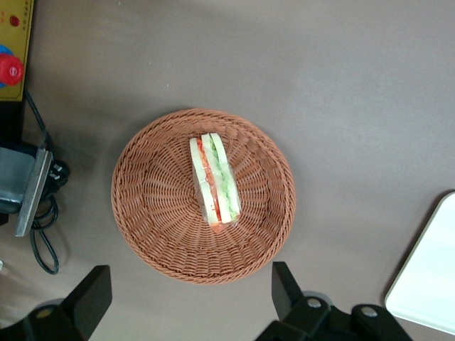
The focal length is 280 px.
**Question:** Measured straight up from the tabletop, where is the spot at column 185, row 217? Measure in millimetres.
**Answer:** 16

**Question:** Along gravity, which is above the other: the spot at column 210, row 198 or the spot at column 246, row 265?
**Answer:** spot at column 210, row 198

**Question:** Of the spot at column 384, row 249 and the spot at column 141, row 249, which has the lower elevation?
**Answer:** spot at column 384, row 249

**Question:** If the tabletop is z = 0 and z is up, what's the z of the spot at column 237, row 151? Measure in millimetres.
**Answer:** 18

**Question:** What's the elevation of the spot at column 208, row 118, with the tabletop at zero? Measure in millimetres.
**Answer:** 56

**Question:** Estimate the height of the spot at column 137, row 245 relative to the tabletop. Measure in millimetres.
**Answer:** 51

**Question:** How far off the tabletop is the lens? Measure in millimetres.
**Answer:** 462

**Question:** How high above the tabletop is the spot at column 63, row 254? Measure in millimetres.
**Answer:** 0

